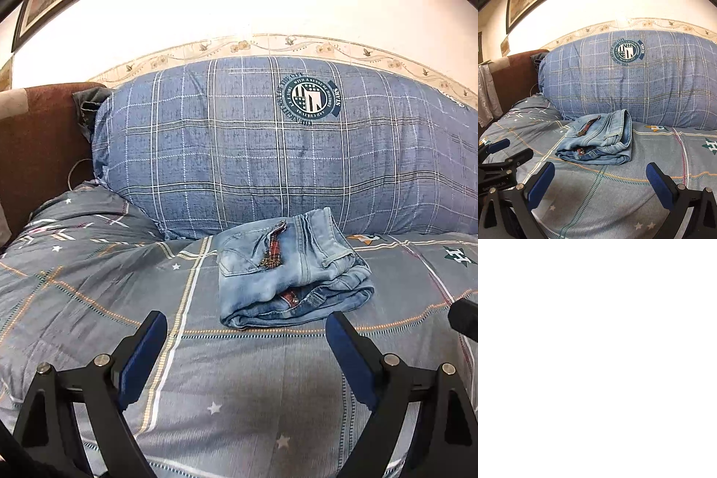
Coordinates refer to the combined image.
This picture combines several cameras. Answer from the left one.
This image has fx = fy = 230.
camera depth of the surface at (115, 287) ... 32.6 cm
the grey patterned bedspread at pixel (81, 294) vs the large blue plaid pillow at pixel (228, 154) closest ... the grey patterned bedspread
farther from viewpoint the surface at (421, 221) vs the surface at (402, 292) ... the surface at (421, 221)
